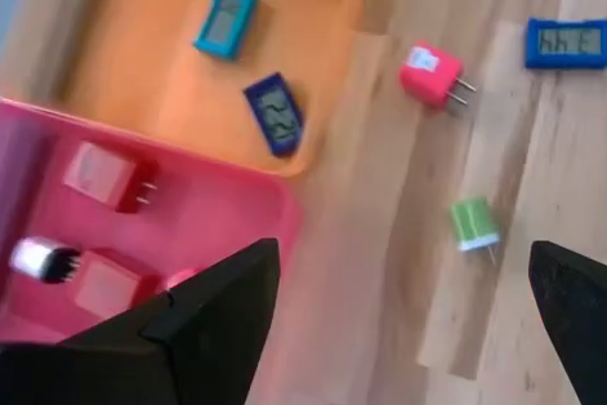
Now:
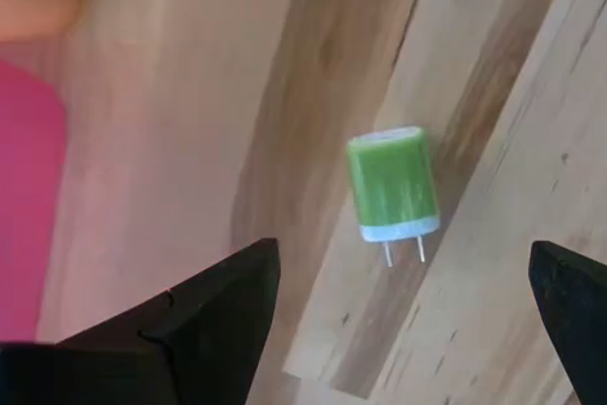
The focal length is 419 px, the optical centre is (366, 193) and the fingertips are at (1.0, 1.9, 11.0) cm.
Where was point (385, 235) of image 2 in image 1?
[474, 243]
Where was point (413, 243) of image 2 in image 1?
[487, 253]
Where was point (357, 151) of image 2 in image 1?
[454, 205]
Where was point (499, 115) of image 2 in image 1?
[518, 191]
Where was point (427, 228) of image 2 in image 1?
[494, 237]
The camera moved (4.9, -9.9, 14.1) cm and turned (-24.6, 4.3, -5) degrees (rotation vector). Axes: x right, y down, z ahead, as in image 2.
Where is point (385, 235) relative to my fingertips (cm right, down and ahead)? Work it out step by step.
Same point in image 1: (474, 243)
Lens distortion: small
With the camera's turn undone = (474, 243) rotated by (24.6, -4.3, 5) degrees = (447, 68)
Parallax in y = 68 − 235 = -167 px
Pixels from centre = 68 − 193 = -125 px
Depth = (focal length × move down − pixels from centre × move ahead) ÷ parallax = (419 × (-9.9) − (-125) × 14.1) ÷ (-167) = (-4148.1 − (-1762.5)) ÷ (-167) = -2385.6 ÷ (-167) = 14.3 cm
Right of the camera = (x − centre x) × depth ÷ focal length = (385 − 366) × 14.3 ÷ 419 = 0.6 cm
Down from the camera = (y − centre y) × depth ÷ focal length = (235 − 193) × 14.3 ÷ 419 = 1.4 cm
Offset = (right, down, depth) − fingertips = (0.6, 1.4, 14.3) − (1.0, 1.9, 11.0) = (-0.4, -0.5, 3.3) cm
Between the fingers? no
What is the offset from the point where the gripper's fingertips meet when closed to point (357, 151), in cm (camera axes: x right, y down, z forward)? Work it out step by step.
Same point in image 1: (454, 205)
Lens distortion: small
With the camera's turn undone = (454, 205) rotated by (24.6, -4.3, 5) degrees = (434, 24)
Parallax in y = 24 − 151 = -127 px
Pixels from centre = 24 − 193 = -169 px
Depth = (focal length × move down − pixels from centre × move ahead) ÷ parallax = (419 × (-9.9) − (-169) × 14.1) ÷ (-127) = (-4148.1 − (-2382.9)) ÷ (-127) = -1765.2 ÷ (-127) = 13.9 cm
Right of the camera = (x − centre x) × depth ÷ focal length = (357 − 366) × 13.9 ÷ 419 = -0.3 cm
Down from the camera = (y − centre y) × depth ÷ focal length = (151 − 193) × 13.9 ÷ 419 = -1.4 cm
Offset = (right, down, depth) − fingertips = (-0.3, -1.4, 13.9) − (1.0, 1.9, 11.0) = (-1.3, -3.3, 2.9) cm
Between the fingers? no
